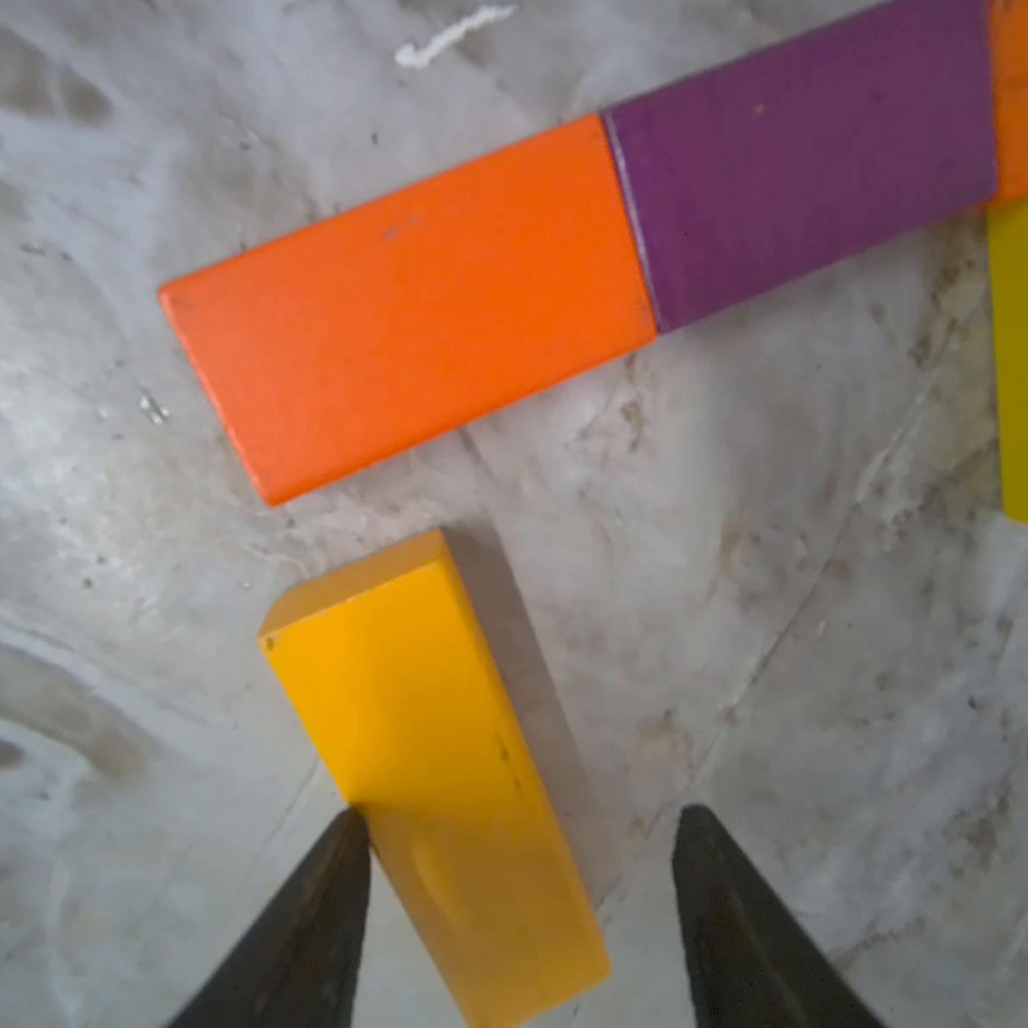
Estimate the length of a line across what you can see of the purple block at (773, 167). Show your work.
Actual span ~ 5.8 cm
Endpoints: (630, 223), (990, 84)
Span in the image = sqrt((990 - 630)**2 + (223 - 84)**2) = 386 px
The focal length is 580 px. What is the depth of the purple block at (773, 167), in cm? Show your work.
Depth = focal length * actual span / span in the image = 580 * 5.8 / 386 = 8.7 cm
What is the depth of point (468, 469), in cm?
9.8
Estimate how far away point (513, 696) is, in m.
0.111
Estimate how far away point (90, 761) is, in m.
0.098
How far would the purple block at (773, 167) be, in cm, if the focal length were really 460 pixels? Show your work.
Depth = focal length * actual span / span in the image = 460 * 5.8 / 386 = 6.9 cm
